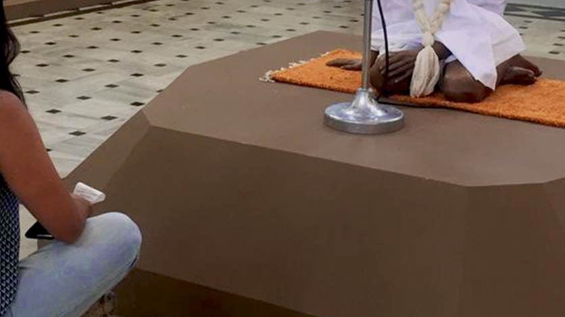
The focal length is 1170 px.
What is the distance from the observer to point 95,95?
741 cm

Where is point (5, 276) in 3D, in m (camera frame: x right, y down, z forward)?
(-0.59, 0.25, 2.50)

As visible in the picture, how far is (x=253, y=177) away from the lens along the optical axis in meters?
3.79

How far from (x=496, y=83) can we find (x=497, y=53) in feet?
0.52

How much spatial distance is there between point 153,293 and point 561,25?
7852 millimetres

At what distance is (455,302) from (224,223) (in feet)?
2.73

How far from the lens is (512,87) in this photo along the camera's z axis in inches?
189

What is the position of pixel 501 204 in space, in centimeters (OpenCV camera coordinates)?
(64, 14, 345)

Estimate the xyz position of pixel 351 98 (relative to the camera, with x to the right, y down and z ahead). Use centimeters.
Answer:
(27, -24, 458)

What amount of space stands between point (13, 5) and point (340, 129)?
268 inches

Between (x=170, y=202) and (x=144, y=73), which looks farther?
(x=144, y=73)

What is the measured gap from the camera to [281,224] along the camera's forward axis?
367 cm

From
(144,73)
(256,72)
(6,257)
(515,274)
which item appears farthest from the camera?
(144,73)

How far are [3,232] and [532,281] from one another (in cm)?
159

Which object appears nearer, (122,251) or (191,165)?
(122,251)

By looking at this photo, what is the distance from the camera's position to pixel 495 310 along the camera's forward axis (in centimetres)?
332

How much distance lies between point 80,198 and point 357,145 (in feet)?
4.39

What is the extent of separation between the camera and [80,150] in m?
6.03

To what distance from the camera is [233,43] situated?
950 cm

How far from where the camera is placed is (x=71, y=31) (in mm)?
9903

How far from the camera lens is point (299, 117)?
423 centimetres

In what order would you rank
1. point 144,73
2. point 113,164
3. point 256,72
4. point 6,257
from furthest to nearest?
1. point 144,73
2. point 256,72
3. point 113,164
4. point 6,257
